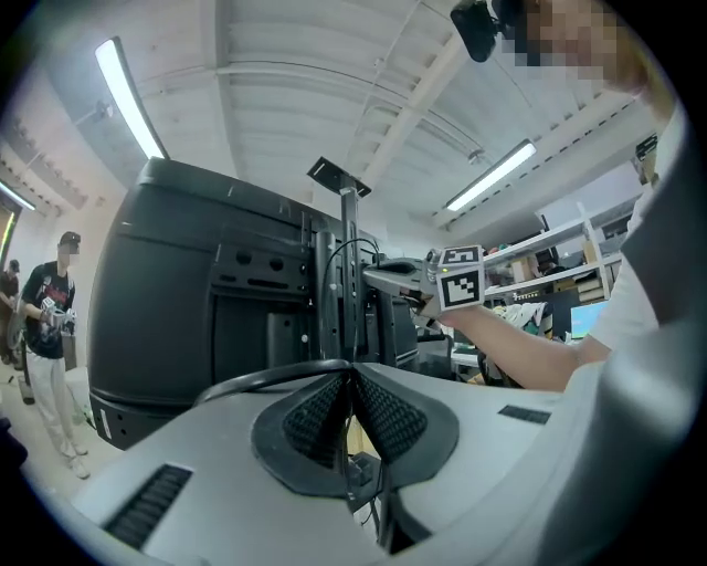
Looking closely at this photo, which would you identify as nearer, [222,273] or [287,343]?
[222,273]

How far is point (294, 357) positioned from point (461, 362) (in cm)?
198.9

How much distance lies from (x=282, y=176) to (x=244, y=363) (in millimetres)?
2165

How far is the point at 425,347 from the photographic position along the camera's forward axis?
176.0 cm

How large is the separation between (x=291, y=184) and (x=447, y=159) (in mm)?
1993

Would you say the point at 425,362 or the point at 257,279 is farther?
the point at 425,362

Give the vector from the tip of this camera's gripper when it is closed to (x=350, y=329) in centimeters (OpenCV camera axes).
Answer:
(-1.0, 8.3, 32.1)

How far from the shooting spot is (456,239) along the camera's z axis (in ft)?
9.843

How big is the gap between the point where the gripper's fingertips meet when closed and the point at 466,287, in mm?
183

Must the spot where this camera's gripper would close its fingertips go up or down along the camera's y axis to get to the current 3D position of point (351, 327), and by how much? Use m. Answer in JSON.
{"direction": "down", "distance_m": 0.078}

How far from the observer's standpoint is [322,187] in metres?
1.960

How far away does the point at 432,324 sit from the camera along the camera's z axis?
28.6 centimetres

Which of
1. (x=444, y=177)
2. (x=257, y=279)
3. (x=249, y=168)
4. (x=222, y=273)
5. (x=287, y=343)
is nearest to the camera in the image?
(x=222, y=273)

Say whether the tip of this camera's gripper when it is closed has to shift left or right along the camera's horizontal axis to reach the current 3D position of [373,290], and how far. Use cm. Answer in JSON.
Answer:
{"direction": "right", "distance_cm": 6.4}

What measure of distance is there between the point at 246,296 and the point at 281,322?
10.9cm

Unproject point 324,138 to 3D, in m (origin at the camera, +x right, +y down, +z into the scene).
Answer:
(-0.273, -1.407, 1.379)

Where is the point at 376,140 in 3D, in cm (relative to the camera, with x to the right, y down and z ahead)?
(26.0, -145.0, 145.6)

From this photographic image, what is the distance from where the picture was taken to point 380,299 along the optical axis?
506mm

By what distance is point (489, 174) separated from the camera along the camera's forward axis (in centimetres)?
126.0

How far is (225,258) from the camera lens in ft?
0.885

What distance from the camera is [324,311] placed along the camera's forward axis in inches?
13.61

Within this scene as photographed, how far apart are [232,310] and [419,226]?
2966mm

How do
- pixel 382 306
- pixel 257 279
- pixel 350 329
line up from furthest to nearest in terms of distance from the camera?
pixel 382 306
pixel 350 329
pixel 257 279

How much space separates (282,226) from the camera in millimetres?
459

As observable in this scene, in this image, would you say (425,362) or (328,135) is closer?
(328,135)

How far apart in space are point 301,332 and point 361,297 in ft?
0.646

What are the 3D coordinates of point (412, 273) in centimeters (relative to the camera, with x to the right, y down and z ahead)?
(10.4, -0.9, 27.4)
